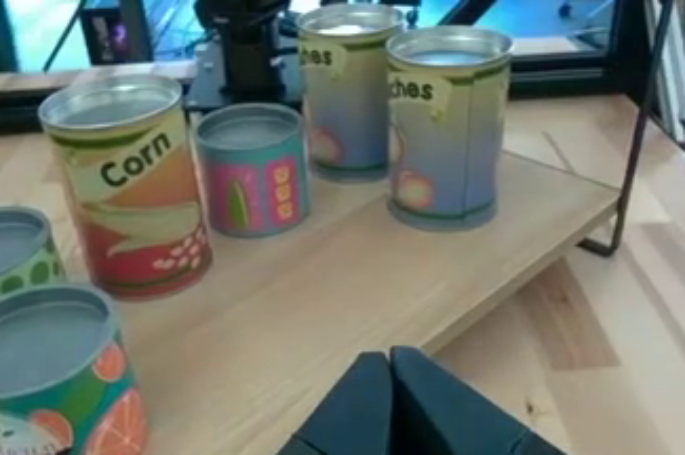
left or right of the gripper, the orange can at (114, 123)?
left
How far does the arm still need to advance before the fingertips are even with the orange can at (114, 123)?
20.9 cm
